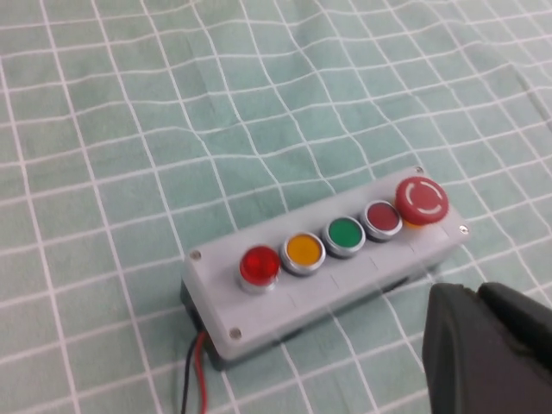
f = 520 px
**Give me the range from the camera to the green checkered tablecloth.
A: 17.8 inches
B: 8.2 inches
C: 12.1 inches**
A: 17.8 inches

